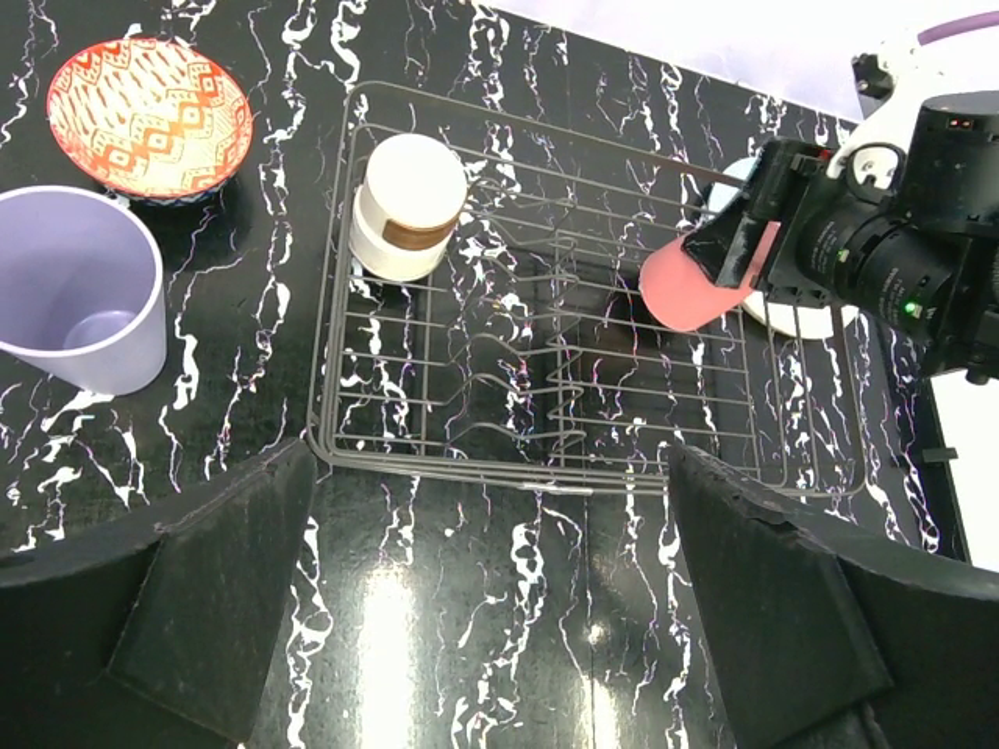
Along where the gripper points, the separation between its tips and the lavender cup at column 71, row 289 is 191 mm.
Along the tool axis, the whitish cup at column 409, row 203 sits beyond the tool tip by 250 mm.
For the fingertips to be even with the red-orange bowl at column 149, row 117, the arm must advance 339 mm.
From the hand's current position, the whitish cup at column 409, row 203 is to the left.
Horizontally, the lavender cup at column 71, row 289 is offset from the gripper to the left.
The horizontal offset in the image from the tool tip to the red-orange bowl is 253 mm to the left.
